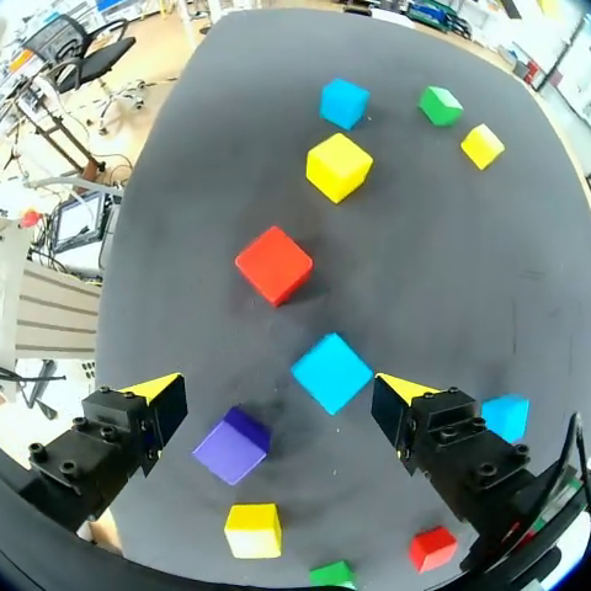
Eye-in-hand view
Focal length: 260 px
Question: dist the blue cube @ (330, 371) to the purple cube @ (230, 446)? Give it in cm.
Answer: 6.4 cm

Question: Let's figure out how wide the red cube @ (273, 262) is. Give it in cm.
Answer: 3.3 cm

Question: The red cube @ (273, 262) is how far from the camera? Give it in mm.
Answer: 132 mm

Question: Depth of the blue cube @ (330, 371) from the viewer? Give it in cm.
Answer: 12.1 cm

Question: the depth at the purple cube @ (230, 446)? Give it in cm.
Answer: 11.2 cm

